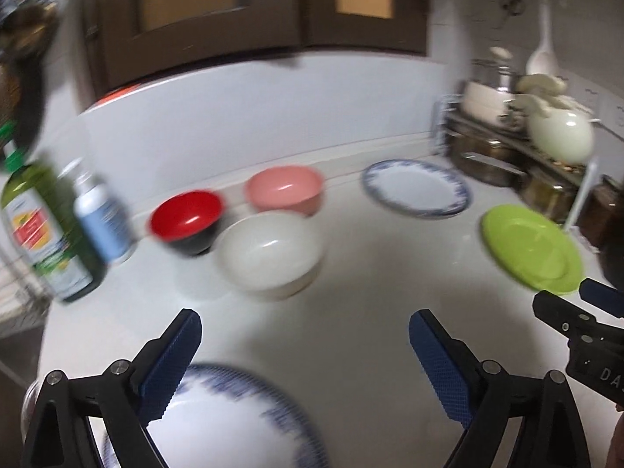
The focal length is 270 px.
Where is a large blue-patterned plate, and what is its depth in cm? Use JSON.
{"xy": [423, 189], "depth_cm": 47.6}
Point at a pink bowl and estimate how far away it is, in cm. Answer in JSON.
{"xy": [287, 187], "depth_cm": 45.7}
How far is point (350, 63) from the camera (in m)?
0.41
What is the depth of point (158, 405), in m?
0.06
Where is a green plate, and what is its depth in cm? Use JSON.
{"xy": [525, 242], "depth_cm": 34.1}
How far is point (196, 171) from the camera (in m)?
0.41
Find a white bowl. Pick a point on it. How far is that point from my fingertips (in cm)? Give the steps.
Where the fingertips would meet: at (304, 306), depth ≈ 13.1 cm
White bowl: at (270, 254), depth ≈ 35.3 cm
Ahead = object depth - fingertip depth = 35.3 - 13.1 = 22.2 cm
Right of the fingertips ≈ -4.5 cm
Down from the fingertips ≈ -1.1 cm
Straight-line distance = sqrt(ahead^2 + right^2 + down^2) = sqrt(22.2^2 + (-4.5)^2 + (-1.1)^2) = 22.7 cm
